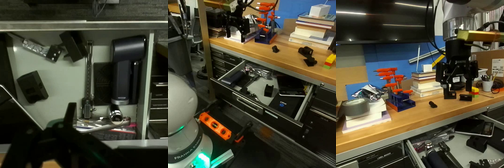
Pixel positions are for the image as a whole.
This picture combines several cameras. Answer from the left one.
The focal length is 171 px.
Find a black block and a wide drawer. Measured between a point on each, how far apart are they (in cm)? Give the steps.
Black block: pixel (32, 86), depth: about 43.2 cm
Wide drawer: pixel (80, 26), depth: about 37.2 cm
Difference across the image: about 18.3 cm
Depth difference = 43.2 - 37.2 = 6.0 cm
Total distance = sqrt(difference across the image^2 + depth difference^2) = sqrt(18.3^2 + 6.0^2) = 19.3 cm
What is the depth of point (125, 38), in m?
0.42
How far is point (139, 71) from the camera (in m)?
0.45
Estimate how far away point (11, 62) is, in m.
0.46
